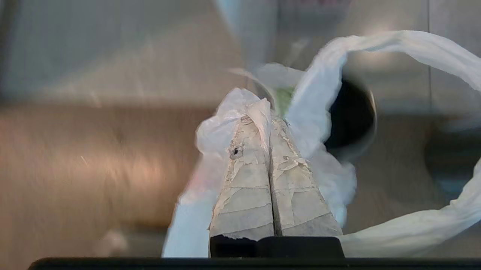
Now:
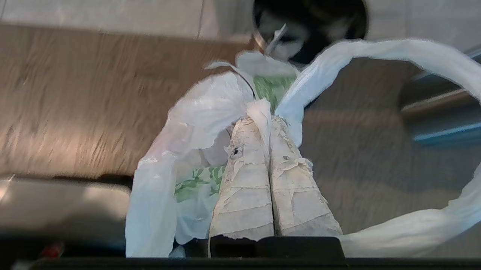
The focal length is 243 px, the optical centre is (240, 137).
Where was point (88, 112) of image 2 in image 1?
[164, 171]
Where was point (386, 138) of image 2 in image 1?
[416, 188]
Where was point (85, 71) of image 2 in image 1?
[161, 138]
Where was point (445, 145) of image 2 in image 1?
hidden
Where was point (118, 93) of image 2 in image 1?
[185, 155]
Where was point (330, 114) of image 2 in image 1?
[360, 167]
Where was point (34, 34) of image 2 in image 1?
[126, 112]
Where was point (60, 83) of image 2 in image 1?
[144, 149]
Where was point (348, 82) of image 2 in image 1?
[376, 137]
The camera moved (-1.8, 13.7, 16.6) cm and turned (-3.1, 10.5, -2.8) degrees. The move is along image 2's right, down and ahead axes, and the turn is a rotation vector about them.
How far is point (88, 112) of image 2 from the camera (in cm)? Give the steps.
Match in image 1: (164, 171)
Lens distortion: small
Corrected for the turn = (164, 171) rotated by (3.1, -10.5, 2.8) degrees = (111, 155)
Shift in y = 155 − 112 = 43 px
Pixels from centre = 155 − 137 = 18 px
Depth = (focal length × move down − pixels from centre × move ahead) / shift = (243 × 13.7 − 18 × 16.6) / 43 = (3329.1 − 298.8) / 43 = 3030.3 / 43 = 70.5 cm
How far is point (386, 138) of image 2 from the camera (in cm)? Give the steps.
Match in image 1: (416, 188)
Lens distortion: small
Corrected for the turn = (416, 188) rotated by (3.1, -10.5, 2.8) degrees = (352, 176)
Shift in y = 176 − 138 = 38 px
Pixels from centre = 176 − 137 = 39 px
Depth = (focal length × move down − pixels from centre × move ahead) / shift = (243 × 13.7 − 39 × 16.6) / 38 = (3329.1 − 647.4) / 38 = 2681.7 / 38 = 70.6 cm
